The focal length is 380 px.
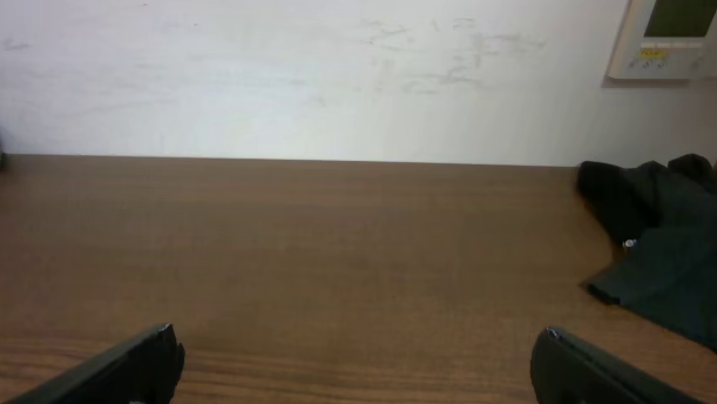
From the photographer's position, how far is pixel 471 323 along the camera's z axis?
325 millimetres

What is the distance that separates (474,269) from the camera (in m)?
0.387

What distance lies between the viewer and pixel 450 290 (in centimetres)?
36.0

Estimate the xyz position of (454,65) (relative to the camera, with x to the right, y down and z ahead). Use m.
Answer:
(0.139, -0.197, 0.550)

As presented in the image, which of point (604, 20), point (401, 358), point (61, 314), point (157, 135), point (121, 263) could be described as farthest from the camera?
point (157, 135)

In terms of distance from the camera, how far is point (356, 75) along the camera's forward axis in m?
0.563

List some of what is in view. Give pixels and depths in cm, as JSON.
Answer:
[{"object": "white wall panel", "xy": [677, 36], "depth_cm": 51.0}]

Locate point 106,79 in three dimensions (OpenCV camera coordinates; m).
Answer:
(-0.390, -0.190, 0.581)

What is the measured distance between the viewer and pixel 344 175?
57.6cm

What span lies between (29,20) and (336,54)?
1.470 ft

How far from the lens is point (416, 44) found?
0.540 meters

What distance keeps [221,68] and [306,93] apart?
0.433 feet

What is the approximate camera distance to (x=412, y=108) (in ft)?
1.911

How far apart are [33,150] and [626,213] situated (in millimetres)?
916

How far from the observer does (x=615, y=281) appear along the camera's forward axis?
36.6cm

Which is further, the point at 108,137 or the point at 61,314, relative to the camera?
the point at 108,137

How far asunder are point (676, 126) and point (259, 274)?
64.1cm

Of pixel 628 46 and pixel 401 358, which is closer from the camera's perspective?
pixel 401 358
